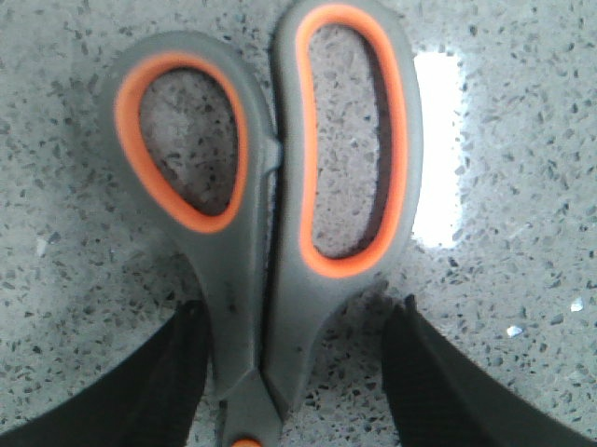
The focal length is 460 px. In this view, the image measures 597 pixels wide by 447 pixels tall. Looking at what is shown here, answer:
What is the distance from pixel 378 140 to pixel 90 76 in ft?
0.251

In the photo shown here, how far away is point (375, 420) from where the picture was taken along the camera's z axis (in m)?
0.131

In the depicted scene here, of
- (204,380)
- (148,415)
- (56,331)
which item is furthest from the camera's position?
(56,331)

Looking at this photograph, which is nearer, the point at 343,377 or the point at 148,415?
the point at 148,415

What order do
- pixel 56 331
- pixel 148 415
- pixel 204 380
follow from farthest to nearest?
pixel 56 331, pixel 204 380, pixel 148 415

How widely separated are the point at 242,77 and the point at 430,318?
8.0 centimetres

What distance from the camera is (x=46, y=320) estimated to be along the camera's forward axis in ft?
0.425

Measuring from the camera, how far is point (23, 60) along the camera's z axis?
12.0cm

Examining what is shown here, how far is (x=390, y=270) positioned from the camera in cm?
12.5

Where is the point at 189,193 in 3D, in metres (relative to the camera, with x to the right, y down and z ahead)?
(-0.030, -0.003, 0.124)

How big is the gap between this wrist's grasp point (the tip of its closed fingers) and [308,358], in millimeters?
7

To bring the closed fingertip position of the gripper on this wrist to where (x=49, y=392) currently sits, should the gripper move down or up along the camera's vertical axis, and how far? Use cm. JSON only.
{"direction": "down", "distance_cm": 2.1}

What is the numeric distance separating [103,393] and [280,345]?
53 mm

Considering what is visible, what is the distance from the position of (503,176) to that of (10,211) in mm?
131

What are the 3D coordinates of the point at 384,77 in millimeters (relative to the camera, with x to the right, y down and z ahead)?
(21, -31, 113)

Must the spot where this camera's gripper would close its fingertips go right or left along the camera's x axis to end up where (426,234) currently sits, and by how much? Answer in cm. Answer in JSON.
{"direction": "right", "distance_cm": 3.4}

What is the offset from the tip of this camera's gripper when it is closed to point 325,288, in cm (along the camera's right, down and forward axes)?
(0.7, -1.2, -0.1)

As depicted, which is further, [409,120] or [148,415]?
[409,120]

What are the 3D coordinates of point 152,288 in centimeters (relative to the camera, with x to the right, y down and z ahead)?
(-4.1, 2.3, 12.8)

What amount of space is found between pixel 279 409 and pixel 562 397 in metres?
0.078

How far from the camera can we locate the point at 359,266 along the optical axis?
0.375 ft

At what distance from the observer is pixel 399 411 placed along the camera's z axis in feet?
0.337

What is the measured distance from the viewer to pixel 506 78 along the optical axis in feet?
0.383

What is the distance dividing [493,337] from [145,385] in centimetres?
9.3

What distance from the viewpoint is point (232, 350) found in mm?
119

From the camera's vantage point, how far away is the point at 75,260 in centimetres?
12.7
